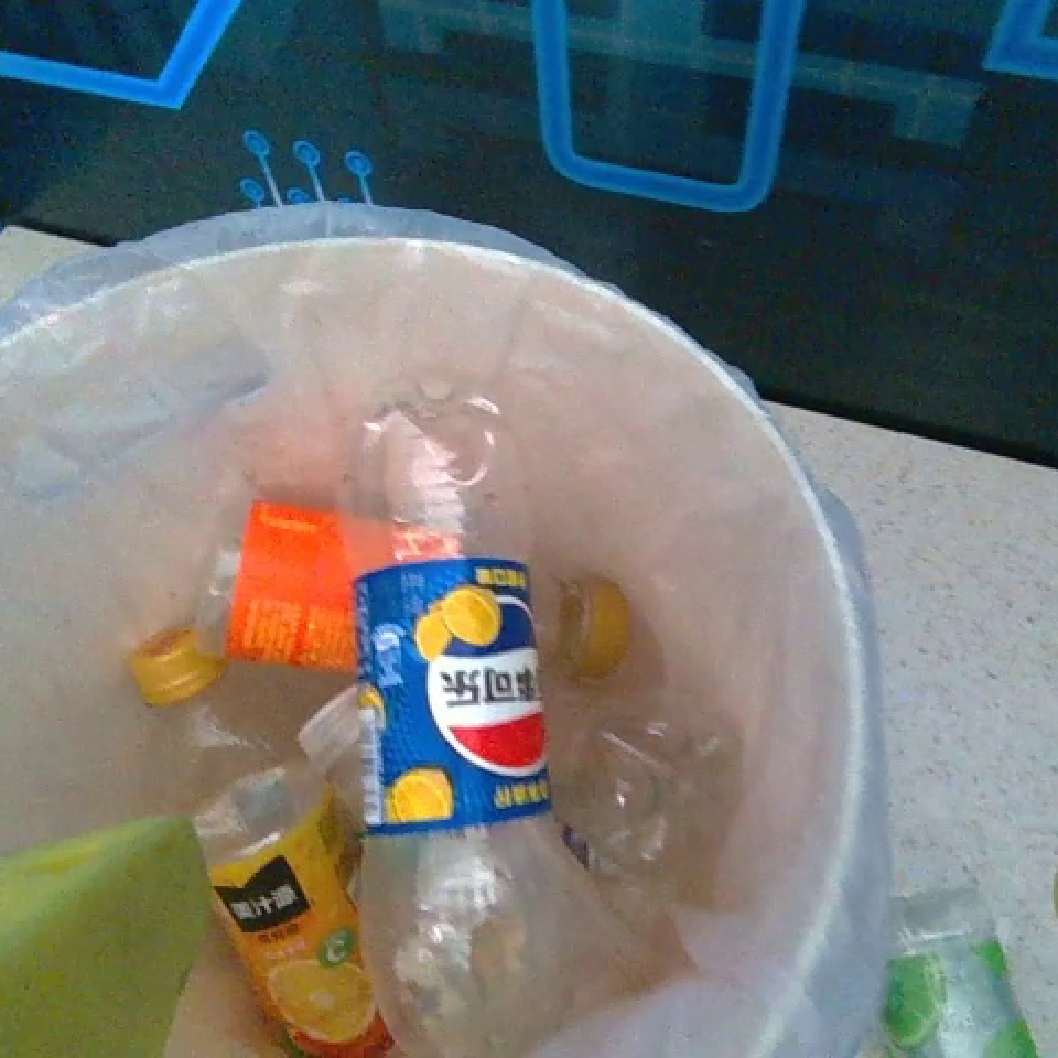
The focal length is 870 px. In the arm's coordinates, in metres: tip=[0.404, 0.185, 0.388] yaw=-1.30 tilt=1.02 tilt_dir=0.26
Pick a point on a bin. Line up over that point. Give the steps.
Bin: pixel (208, 358)
Going straight down, the gripper lands at: (623, 1031)
Gap right in the image ~ -0.127 m
Gap up in the image ~ 0.171 m
Image right, in the arm's axes = (cos(yaw), sin(yaw)) = (cos(-1.30), sin(-1.30)) = (0.267, -0.964)
Image up, in the arm's axes = (-sin(yaw), cos(yaw)) = (0.964, 0.267)
Move = gap right * image right + gap up * image up = -0.127 * (0.267, -0.964) + 0.171 * (0.964, 0.267) = (0.131, 0.168) m
Target = tip + move = (0.404, 0.185) + (0.131, 0.168) = (0.535, 0.353) m
Length of the move = sqrt(0.131**2 + 0.168**2) = 0.213 m
Already lined up (within 0.02 m)? 0.213 >= 0.02, so no
